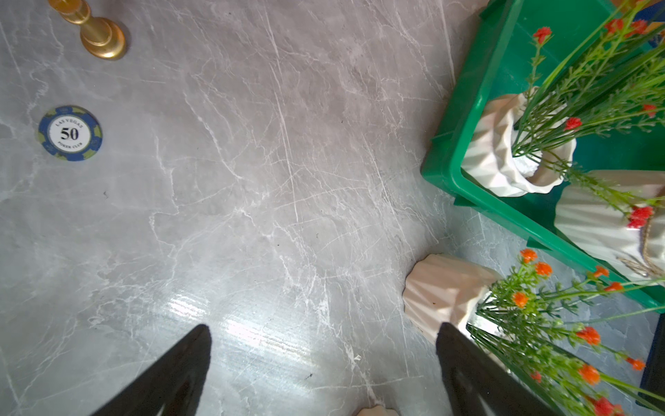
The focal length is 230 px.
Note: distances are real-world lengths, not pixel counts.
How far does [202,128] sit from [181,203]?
6.6 cm

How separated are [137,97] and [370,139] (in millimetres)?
215

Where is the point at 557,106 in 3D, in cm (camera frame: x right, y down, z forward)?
(17.2, -6.8, 17.2)

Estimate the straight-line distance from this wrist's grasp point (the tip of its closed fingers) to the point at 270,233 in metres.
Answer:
0.145

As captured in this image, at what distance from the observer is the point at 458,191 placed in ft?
0.694

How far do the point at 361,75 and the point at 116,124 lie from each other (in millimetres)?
226

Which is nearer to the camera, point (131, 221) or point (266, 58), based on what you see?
point (131, 221)

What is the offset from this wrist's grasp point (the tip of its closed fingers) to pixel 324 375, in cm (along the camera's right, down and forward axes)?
(-0.2, 11.9, 15.2)

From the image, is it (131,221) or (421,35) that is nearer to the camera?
(131,221)

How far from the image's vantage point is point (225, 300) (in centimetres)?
22.0

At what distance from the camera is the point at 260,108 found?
221 mm

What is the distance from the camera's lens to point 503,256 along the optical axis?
30.2 centimetres

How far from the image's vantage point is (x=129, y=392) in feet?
0.198

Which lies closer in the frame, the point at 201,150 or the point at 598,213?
the point at 201,150

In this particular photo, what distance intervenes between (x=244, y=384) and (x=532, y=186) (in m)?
0.312

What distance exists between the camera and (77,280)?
0.191 metres

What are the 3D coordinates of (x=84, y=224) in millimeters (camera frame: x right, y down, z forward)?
(-198, 15, 191)

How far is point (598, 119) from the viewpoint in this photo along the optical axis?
16.2cm

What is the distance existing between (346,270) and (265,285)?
0.084 m

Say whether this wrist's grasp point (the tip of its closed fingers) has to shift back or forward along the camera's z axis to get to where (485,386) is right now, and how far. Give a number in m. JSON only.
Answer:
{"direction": "back", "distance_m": 0.024}

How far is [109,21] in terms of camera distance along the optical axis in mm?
181

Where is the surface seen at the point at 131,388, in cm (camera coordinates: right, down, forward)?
(-5.2, 4.6, 6.2)

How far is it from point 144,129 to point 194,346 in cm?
19.3

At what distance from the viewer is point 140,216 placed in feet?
0.657

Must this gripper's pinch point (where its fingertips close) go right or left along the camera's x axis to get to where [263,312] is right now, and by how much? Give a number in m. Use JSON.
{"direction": "left", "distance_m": 0.061}
